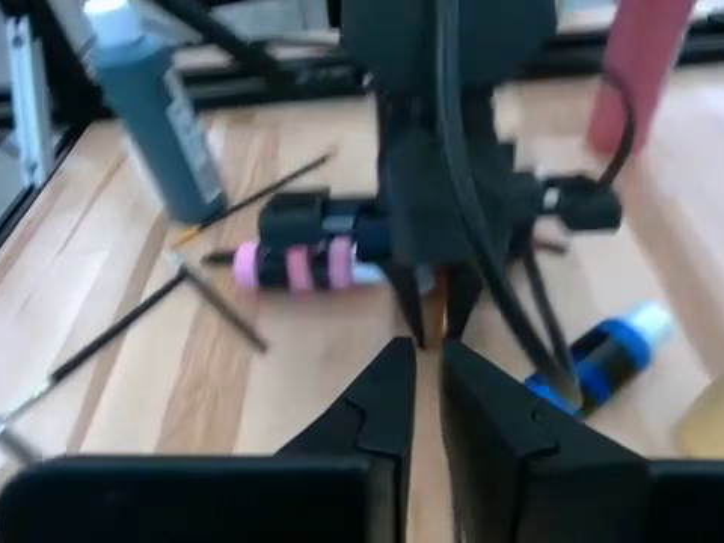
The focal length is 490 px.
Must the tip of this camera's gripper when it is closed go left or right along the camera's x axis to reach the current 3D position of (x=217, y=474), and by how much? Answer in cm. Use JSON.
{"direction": "left", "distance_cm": 2.5}

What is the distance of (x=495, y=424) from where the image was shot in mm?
68

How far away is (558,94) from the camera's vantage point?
1.565 ft

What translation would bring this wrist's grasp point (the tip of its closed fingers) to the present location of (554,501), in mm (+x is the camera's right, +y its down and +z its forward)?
(6, 6, -58)

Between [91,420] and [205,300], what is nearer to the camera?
[91,420]

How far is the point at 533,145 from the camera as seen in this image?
0.426 meters

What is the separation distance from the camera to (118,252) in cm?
38.9

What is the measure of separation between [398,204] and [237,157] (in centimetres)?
30.8

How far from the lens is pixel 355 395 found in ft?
0.248

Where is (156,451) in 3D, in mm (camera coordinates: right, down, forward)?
(-113, 99, 273)

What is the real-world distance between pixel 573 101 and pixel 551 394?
34.2cm

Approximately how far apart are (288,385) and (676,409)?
21.4 centimetres

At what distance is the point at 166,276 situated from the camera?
0.365m

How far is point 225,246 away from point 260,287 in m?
0.071

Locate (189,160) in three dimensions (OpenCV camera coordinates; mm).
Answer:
(-126, -81, 363)

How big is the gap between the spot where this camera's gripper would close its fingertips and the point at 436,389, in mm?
180

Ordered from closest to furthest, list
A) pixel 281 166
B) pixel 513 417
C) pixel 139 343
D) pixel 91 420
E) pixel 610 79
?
pixel 513 417 < pixel 91 420 < pixel 139 343 < pixel 610 79 < pixel 281 166

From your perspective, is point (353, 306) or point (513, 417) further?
point (353, 306)

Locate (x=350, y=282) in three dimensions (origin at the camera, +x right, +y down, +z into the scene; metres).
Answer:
(-0.007, 0.007, 0.322)

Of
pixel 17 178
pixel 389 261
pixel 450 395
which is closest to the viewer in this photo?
pixel 450 395

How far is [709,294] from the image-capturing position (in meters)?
0.299

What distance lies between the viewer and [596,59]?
1.612 ft

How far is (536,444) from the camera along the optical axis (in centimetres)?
6.1

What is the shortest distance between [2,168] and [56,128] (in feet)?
0.221

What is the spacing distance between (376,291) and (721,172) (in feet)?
0.957

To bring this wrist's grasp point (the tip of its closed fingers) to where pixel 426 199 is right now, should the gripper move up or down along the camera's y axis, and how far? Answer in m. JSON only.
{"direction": "up", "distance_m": 0.047}

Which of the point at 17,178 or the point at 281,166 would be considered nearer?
the point at 281,166
